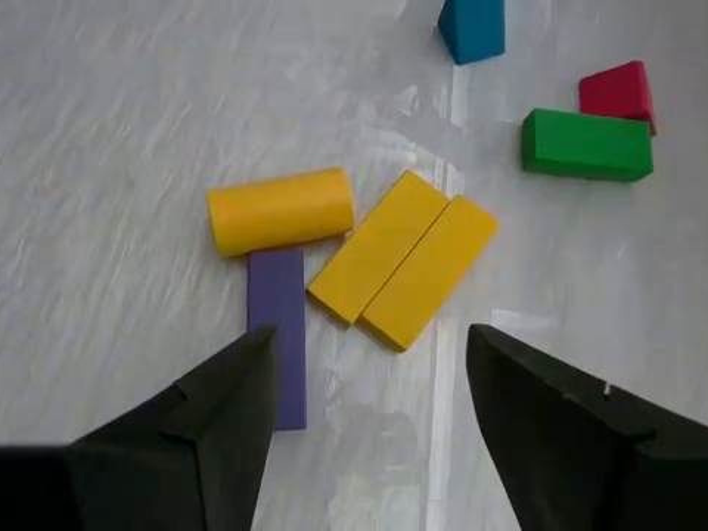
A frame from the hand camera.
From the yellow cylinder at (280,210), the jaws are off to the right as seen in the photo.
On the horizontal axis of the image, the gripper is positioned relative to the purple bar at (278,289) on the right.
